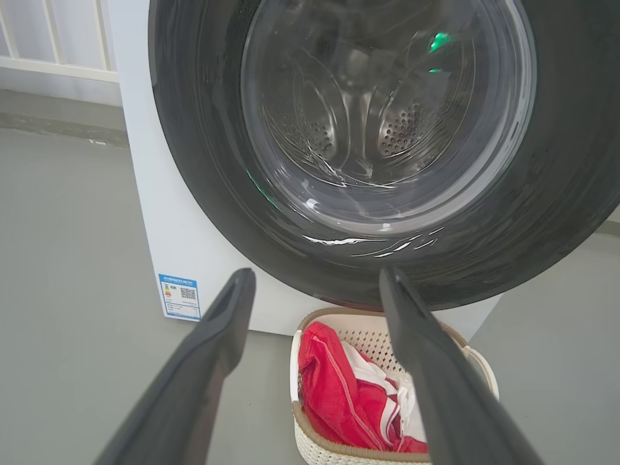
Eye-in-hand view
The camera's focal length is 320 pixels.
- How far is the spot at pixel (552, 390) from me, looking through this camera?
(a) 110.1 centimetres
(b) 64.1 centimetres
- b
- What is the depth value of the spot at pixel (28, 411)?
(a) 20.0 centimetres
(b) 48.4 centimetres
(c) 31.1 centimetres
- b
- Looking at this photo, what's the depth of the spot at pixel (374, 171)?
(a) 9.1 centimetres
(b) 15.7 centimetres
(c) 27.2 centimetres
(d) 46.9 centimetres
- d
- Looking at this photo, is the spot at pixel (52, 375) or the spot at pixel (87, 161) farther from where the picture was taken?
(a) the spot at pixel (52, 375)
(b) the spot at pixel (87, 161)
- b
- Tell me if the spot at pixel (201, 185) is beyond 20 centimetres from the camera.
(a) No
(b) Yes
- b
